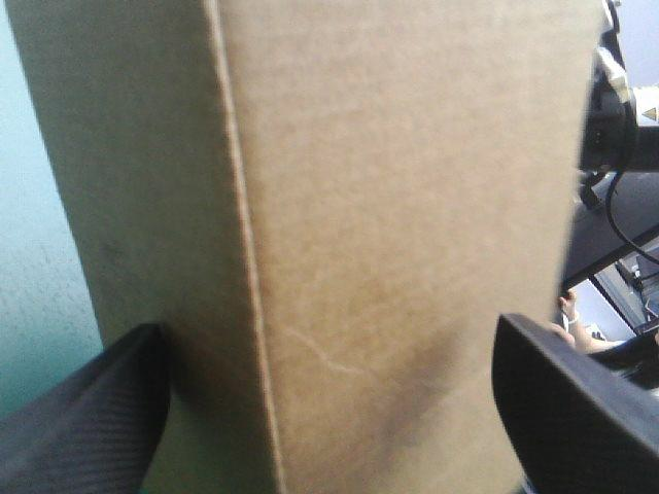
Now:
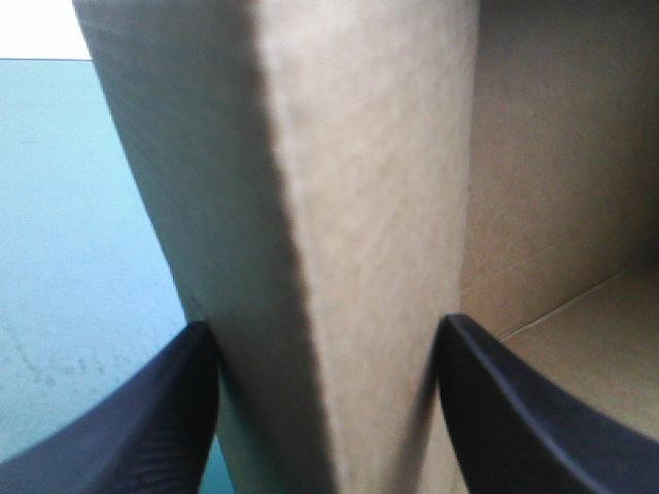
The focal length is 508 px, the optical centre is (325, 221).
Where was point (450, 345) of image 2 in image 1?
on the gripper
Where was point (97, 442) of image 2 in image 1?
on the gripper
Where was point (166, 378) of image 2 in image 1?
on the gripper
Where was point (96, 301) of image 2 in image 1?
out of view
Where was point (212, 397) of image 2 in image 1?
on the gripper
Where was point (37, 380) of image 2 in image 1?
out of view
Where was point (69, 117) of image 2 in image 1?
out of view
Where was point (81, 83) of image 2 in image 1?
out of view
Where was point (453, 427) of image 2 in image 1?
on the gripper
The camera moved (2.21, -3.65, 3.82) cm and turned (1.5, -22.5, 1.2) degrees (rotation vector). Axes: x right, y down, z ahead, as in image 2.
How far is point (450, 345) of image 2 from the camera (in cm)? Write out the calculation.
In image 1: it moves with the camera, so can't triangulate
Depth by eye ≈ 10.9 cm
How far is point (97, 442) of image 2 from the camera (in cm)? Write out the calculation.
In image 1: it moves with the camera, so can't triangulate
Depth by eye ≈ 7.2 cm
